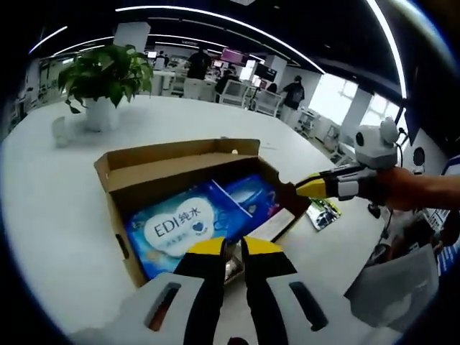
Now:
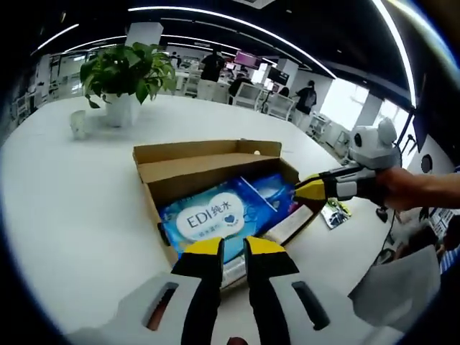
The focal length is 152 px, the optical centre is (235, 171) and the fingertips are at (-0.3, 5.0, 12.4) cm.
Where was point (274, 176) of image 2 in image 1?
[250, 177]
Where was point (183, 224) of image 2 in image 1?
[150, 233]
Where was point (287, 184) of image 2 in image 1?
[267, 185]
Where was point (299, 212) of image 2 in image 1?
[279, 216]
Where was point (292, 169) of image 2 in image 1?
[272, 169]
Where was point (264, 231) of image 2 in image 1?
[236, 239]
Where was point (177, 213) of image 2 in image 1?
[145, 221]
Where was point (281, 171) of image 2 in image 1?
[259, 171]
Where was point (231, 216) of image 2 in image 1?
[199, 223]
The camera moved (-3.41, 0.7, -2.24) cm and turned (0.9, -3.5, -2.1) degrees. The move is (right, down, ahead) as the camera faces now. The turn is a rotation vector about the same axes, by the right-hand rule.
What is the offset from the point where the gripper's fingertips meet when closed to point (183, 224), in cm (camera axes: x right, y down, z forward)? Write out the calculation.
Match in image 1: (150, 233)
Lens distortion: too large to triangulate
Depth: about 20.2 cm
Right of the camera: about -7.6 cm
Down from the camera: about 7.7 cm
From the fingertips = (right, down, depth) - fingertips = (-7.6, 7.7, 20.2) - (-0.3, 5.0, 12.4) = (-7.3, 2.7, 7.8) cm
Is that point where the fingertips would close? no
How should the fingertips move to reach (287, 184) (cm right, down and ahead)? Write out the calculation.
Match in image 1: (267, 185)
Lens distortion: too large to triangulate
Depth: about 32.3 cm
Right of the camera: about 11.5 cm
Down from the camera: about 2.9 cm
From the fingertips = (right, down, depth) - fingertips = (11.5, 2.9, 32.3) - (-0.3, 5.0, 12.4) = (11.8, -2.1, 19.9) cm
Is that point where the fingertips would close? no
